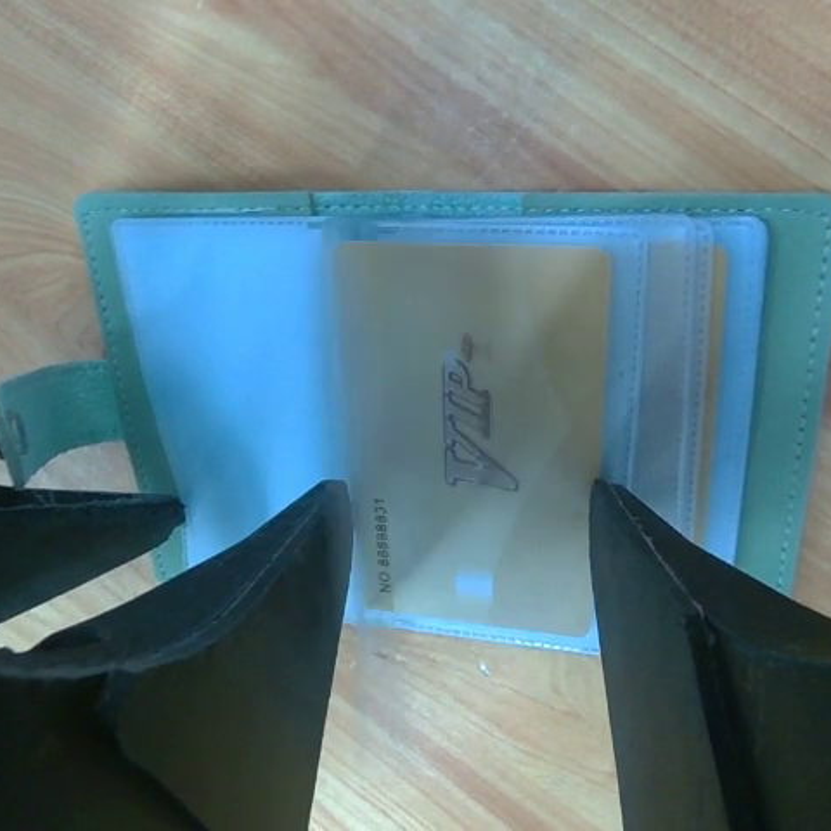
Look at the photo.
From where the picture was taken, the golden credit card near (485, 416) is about 157 mm away.
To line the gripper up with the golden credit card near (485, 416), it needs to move 10 mm right.
